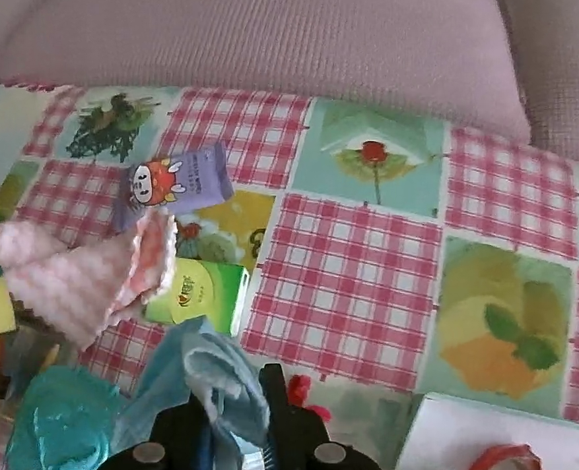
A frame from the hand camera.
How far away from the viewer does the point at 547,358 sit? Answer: 0.242 m
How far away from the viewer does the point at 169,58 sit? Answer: 0.408 m
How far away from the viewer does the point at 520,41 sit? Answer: 0.419 m
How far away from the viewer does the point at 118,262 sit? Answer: 0.252 m
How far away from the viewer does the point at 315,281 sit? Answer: 0.282 m
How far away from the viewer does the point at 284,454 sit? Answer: 0.078 m
